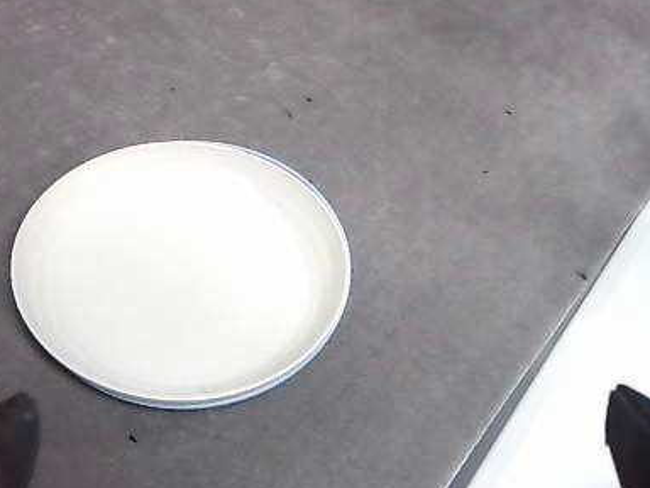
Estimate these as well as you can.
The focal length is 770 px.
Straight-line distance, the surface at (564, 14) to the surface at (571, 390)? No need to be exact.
39 centimeters
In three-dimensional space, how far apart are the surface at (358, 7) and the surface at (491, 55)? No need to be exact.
13 centimeters
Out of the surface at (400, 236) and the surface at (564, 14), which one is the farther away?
the surface at (564, 14)
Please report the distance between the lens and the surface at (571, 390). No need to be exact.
49 centimeters
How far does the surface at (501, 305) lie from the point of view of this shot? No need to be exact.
52 centimeters
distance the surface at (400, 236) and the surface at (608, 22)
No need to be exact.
34 centimeters
